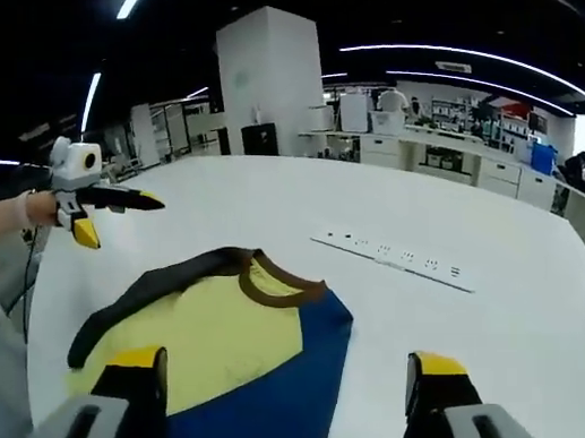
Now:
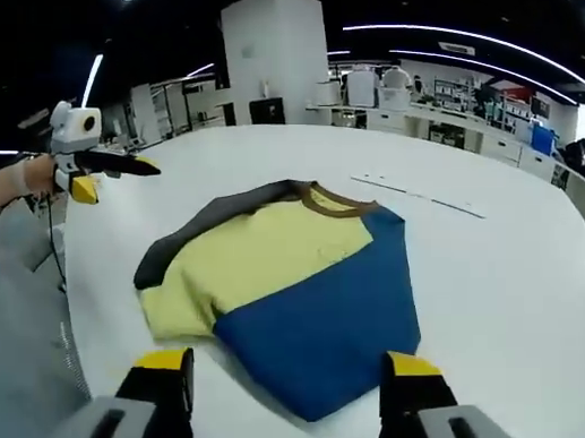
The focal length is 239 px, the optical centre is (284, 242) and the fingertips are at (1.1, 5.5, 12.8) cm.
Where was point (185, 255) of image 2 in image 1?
[106, 341]
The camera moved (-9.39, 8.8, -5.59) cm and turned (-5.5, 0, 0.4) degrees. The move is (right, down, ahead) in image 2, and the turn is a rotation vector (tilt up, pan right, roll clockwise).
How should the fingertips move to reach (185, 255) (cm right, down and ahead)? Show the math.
Match in image 1: (106, 341)
Lens distortion: too large to triangulate
Estimated depth ≈ 27.6 cm
Right of the camera ≈ -12.2 cm
Down from the camera ≈ 1.6 cm
Offset = (right, down, depth) − fingertips = (-12.2, 1.6, 27.6) − (1.1, 5.5, 12.8) = (-13.3, -3.9, 14.8) cm
Between the fingers? no
